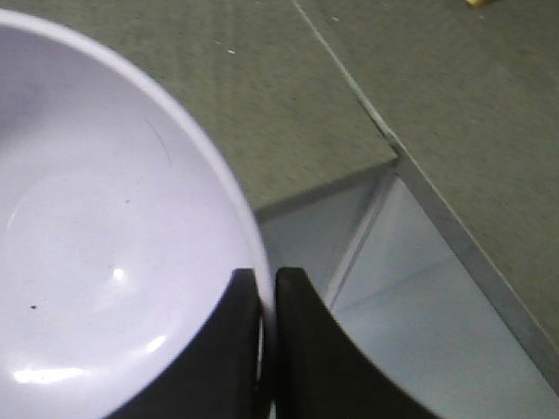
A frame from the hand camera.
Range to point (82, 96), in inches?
Approximately 5.4 inches
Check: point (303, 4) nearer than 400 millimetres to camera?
No
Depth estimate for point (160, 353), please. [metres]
Approximately 0.157 metres
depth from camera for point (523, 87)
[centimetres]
Approximately 53.9 centimetres
